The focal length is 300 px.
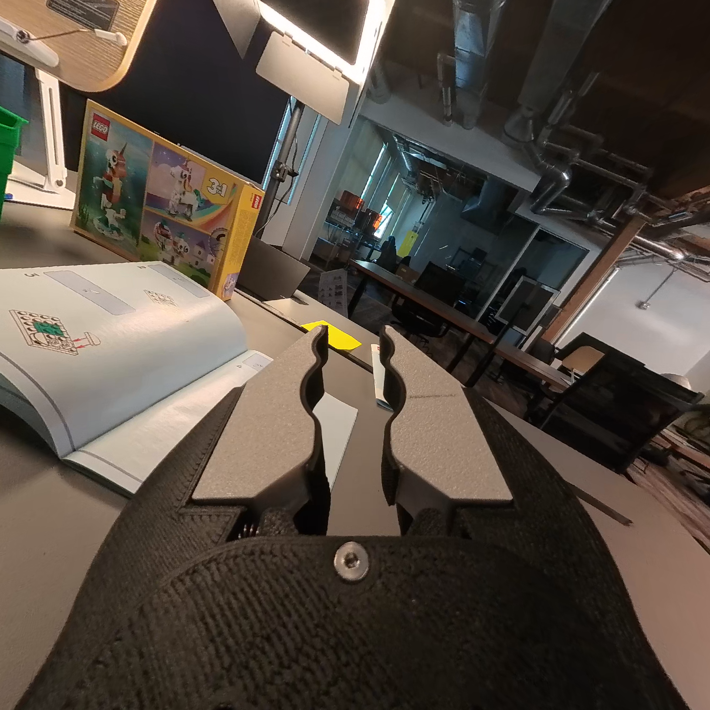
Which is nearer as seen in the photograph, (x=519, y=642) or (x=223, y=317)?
(x=519, y=642)

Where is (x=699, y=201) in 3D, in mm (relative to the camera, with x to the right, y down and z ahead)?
(3831, -1709, 3313)

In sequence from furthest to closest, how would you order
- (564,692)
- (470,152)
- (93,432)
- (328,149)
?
(328,149), (470,152), (93,432), (564,692)

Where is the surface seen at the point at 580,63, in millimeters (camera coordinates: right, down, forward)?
(2089, -2711, 2766)

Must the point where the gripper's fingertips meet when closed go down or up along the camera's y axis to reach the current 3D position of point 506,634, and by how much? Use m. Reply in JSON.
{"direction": "down", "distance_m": 0.053}

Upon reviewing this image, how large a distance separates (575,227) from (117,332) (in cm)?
643.0

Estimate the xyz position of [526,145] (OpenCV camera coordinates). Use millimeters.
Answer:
(2204, -2699, 3831)

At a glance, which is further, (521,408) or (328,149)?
(328,149)

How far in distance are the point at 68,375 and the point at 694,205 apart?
532.4 centimetres

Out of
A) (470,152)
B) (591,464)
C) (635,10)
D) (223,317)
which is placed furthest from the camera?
(470,152)

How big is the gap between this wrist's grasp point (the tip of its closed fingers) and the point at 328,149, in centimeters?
561.6

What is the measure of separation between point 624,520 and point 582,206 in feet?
17.857

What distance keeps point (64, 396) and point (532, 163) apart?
5.404m

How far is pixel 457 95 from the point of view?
3.618 metres

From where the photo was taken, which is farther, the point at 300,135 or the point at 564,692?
the point at 300,135

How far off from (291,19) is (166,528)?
1.664 feet

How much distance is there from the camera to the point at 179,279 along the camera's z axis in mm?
274

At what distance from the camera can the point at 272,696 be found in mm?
38

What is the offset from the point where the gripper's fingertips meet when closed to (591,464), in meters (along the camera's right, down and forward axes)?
(0.388, 0.193, 0.335)

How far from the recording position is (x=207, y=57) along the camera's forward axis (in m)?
1.335

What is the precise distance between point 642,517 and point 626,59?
411.9 centimetres

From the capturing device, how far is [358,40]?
0.363 meters

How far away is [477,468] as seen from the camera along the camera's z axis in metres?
0.070

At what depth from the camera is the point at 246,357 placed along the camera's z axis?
28.6cm

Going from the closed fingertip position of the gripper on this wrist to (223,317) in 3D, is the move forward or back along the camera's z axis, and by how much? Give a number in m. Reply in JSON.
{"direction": "forward", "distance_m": 0.119}

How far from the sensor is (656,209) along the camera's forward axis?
3.826 meters

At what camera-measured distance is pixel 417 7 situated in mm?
3066
